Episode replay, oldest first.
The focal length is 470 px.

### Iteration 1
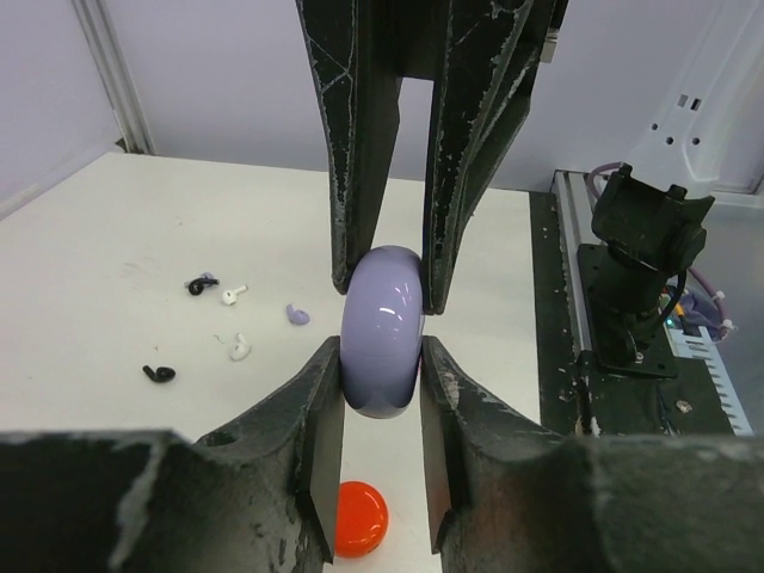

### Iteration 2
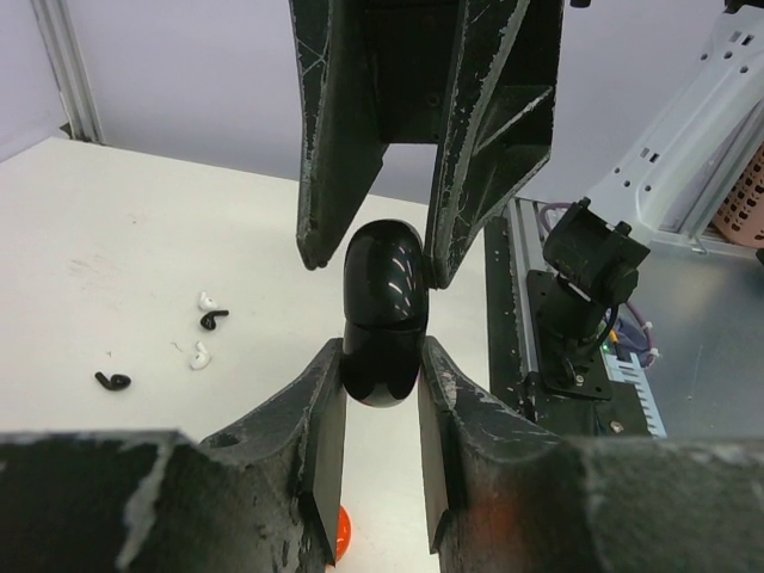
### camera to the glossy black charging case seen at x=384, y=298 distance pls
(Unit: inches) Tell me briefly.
About 4.7 inches.

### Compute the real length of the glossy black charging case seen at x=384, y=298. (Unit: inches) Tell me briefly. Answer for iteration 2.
About 2.0 inches.

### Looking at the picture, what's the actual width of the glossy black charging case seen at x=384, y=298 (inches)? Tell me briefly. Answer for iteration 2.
Somewhere near 0.9 inches.

